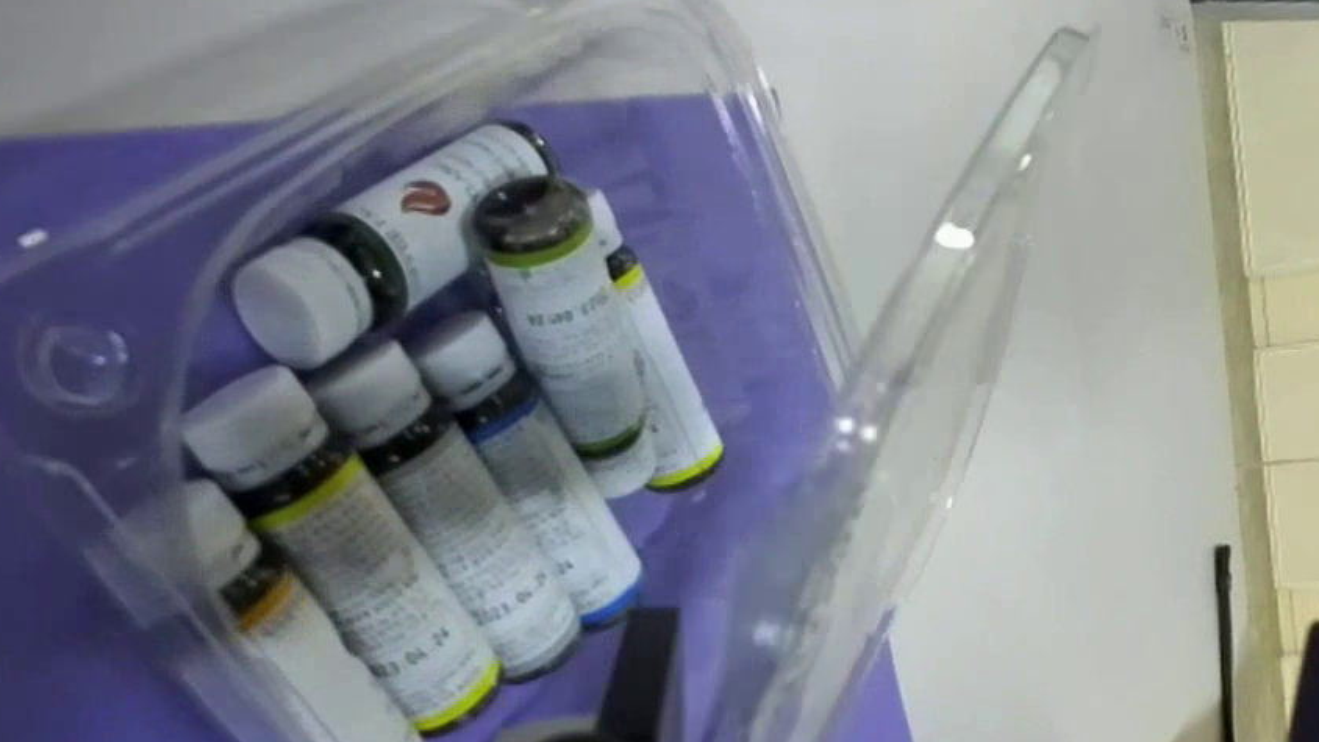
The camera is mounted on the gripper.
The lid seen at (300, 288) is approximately 2.2 cm in width.
